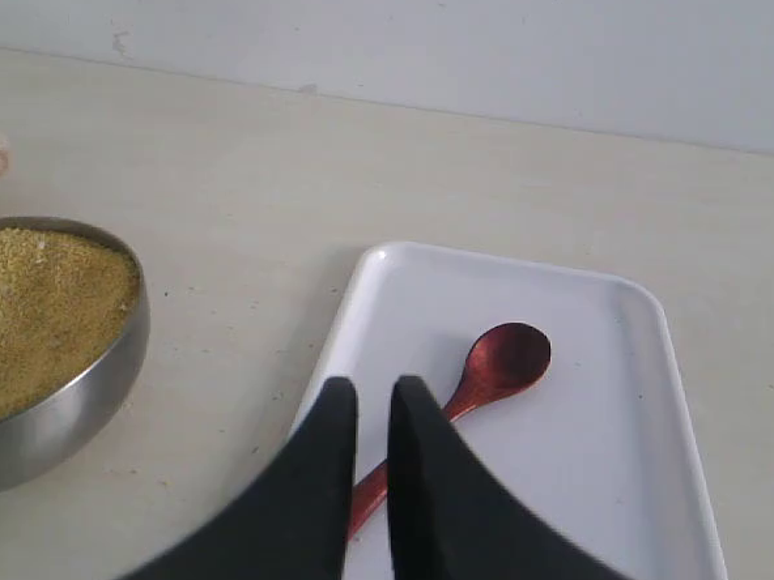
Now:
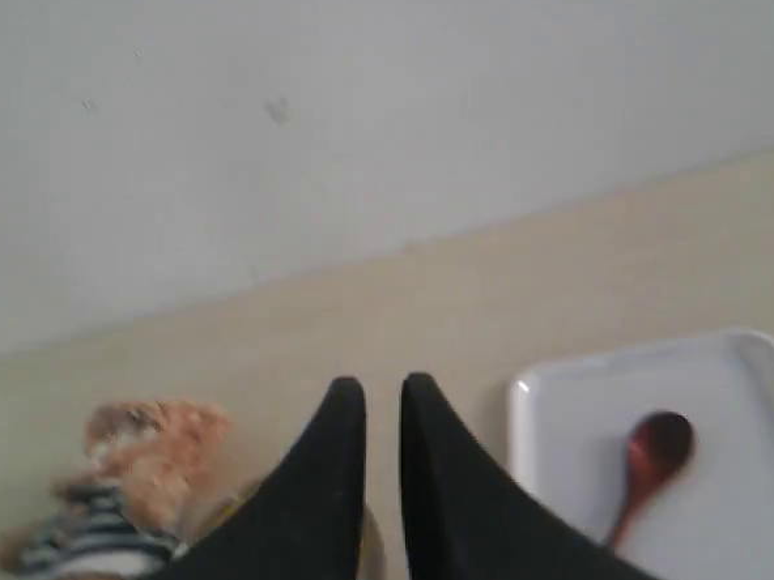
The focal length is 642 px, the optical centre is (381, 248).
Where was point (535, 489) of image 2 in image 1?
[357, 362]
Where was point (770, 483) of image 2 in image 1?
[615, 428]
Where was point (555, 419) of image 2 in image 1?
[403, 301]
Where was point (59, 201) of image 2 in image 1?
out of view
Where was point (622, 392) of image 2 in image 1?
[486, 298]
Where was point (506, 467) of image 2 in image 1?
[331, 328]
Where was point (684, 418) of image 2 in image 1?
[548, 341]
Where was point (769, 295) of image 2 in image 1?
[661, 262]
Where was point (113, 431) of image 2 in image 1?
out of view
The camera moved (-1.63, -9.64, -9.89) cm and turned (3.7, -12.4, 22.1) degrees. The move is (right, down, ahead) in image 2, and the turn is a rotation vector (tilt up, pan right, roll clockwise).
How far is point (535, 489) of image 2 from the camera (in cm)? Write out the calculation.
Match in image 1: (357, 362)
Lens distortion: small
Without the rotation = (357, 362) rotated by (-3.7, 12.4, -22.1) degrees = (549, 381)
Disparity in y = 381 - 489 = -108 px
Pixels from centre = 381 - 248 = 133 px
Depth = (focal length × move down - pixels from centre × move ahead) / disparity = (642 × (-9.64) - 133 × (-9.89)) / (-108) = (-6188.88 - (-1315.37)) / (-108) = -4873.51 / (-108) = 45.1 cm
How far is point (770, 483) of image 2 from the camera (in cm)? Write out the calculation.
Match in image 1: (615, 428)
Lens distortion: small
Without the rotation = (615, 428) rotated by (-3.7, 12.4, -22.1) degrees = (861, 352)
Disparity in y = 352 - 483 = -131 px
Pixels from centre = 352 - 248 = 104 px
Depth = (focal length × move down - pixels from centre × move ahead) / disparity = (642 × (-9.64) - 104 × (-9.89)) / (-131) = (-6188.88 - (-1028.56)) / (-131) = -5160.32 / (-131) = 39.4 cm
